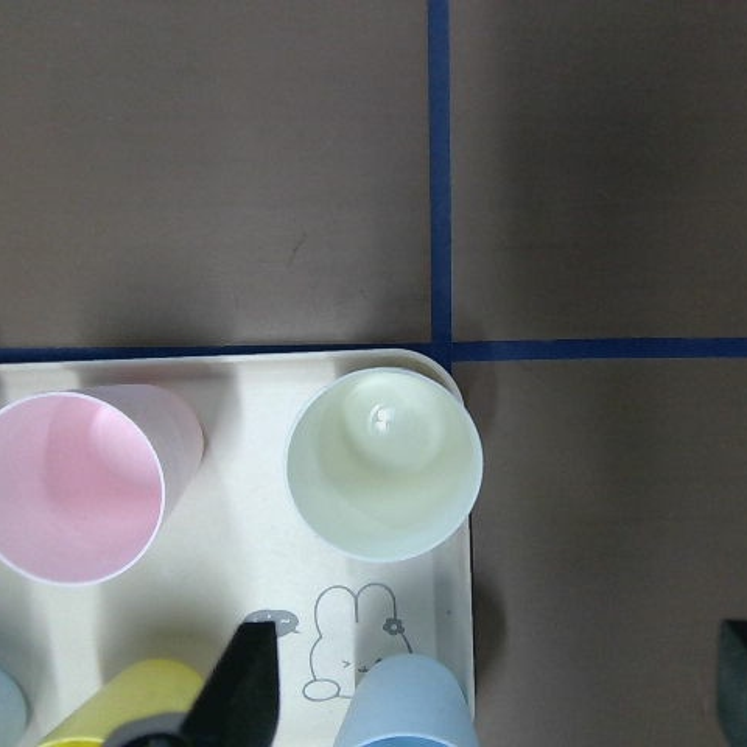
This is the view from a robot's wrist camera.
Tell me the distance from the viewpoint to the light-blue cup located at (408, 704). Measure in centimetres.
32.2
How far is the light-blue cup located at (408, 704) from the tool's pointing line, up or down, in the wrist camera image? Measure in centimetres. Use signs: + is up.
-10.6
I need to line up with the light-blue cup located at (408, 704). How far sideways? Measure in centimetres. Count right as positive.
-3.2
